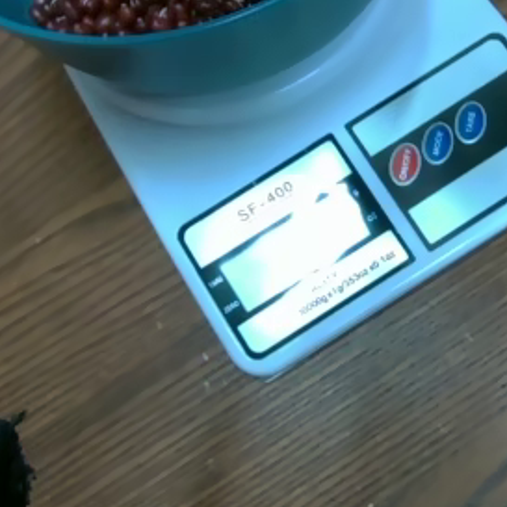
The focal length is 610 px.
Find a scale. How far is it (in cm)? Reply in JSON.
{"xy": [325, 179], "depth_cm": 21.8}
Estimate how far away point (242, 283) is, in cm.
21.4
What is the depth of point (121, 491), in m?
0.22
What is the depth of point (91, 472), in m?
0.22
